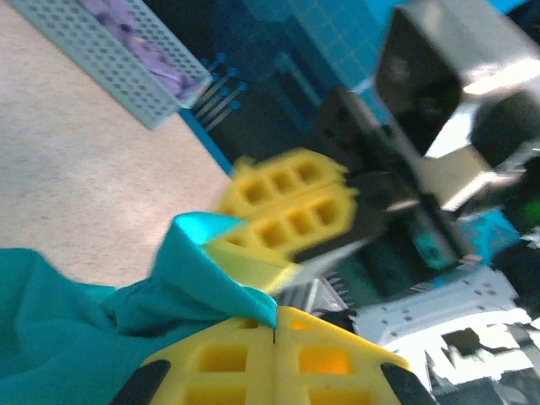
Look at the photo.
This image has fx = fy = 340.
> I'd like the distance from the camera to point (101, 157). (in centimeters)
46.7 cm
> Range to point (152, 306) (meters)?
0.120 m
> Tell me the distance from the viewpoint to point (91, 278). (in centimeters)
36.2 cm
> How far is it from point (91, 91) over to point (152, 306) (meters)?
0.515 m
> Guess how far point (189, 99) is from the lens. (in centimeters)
58.5 cm
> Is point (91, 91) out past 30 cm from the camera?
yep
